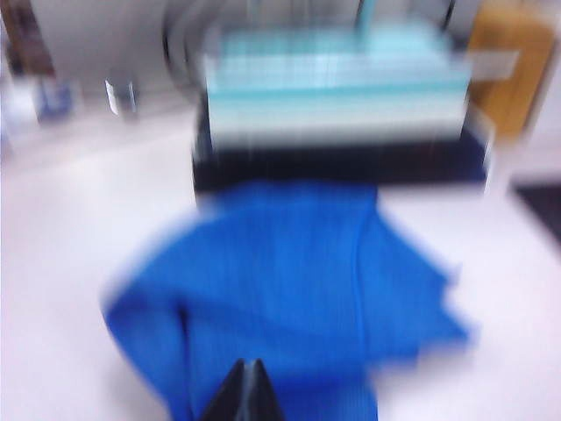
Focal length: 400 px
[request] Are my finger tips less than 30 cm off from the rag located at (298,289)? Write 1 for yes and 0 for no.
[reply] 1
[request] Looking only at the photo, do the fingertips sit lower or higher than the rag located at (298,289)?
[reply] lower
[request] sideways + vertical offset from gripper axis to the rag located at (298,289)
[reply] right 1.5 cm, down 12.0 cm
